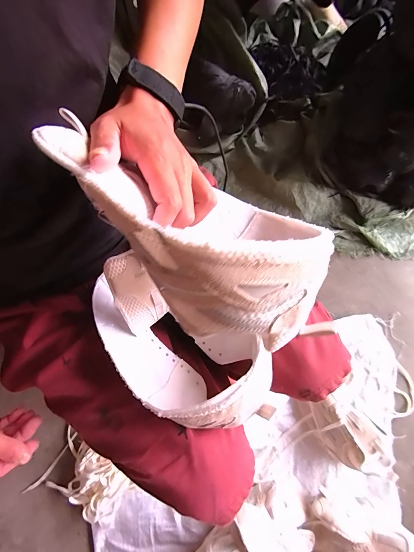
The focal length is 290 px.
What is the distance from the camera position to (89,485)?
0.66 m

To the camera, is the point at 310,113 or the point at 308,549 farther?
the point at 310,113

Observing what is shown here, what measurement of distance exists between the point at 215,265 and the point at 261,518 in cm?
65.2

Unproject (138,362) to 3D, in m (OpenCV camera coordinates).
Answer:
(-0.079, 0.099, 0.325)

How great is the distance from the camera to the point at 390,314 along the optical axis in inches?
31.07

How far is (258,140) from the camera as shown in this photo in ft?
2.98

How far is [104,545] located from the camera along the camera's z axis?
0.67 m

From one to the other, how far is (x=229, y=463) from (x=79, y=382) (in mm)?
188

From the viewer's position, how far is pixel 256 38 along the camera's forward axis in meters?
0.89

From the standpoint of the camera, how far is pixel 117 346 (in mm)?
324

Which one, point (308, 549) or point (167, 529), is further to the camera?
point (167, 529)

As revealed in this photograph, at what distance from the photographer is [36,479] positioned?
2.377 ft

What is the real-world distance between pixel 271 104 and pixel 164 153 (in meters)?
0.82

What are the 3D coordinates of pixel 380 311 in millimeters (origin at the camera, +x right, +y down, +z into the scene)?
(480, 99, 793)

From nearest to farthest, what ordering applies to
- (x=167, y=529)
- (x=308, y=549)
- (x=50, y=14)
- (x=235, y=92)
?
(x=50, y=14), (x=308, y=549), (x=167, y=529), (x=235, y=92)

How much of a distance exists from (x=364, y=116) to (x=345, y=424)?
75.3cm

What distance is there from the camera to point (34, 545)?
69.8 centimetres

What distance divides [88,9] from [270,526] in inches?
31.93

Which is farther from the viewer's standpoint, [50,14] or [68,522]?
[68,522]

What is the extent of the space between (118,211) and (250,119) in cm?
86.8

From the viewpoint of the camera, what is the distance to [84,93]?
0.838 ft

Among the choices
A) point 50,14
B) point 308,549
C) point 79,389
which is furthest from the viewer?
point 308,549

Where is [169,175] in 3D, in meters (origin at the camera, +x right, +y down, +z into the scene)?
(-0.030, -0.080, 0.228)
